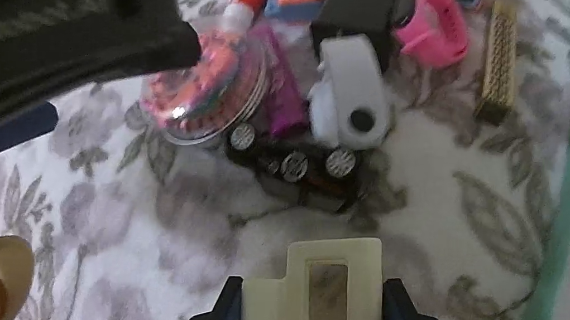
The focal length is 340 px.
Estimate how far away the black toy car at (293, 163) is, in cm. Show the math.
True span ≈ 2.5 cm
Edges: (284, 200), (299, 142)
Apparent span = √((299 - 284)² + (200 - 142)²) = 60 px
Distance from the camera = focal length × true span / apparent span = 340 × 2.5 / 60 = 14.2 cm
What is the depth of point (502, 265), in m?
0.137
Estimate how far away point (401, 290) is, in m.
0.103
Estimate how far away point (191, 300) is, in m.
0.153
